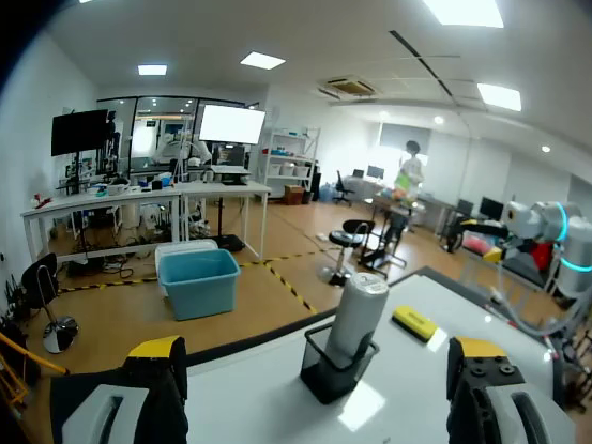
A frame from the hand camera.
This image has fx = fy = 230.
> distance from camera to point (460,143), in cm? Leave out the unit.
362.1
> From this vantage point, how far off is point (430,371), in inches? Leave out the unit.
11.7
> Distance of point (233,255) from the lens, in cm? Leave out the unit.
230.4
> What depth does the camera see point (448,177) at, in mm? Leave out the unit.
3946
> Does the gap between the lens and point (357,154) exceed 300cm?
yes
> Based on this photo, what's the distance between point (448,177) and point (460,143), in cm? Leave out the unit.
81.1
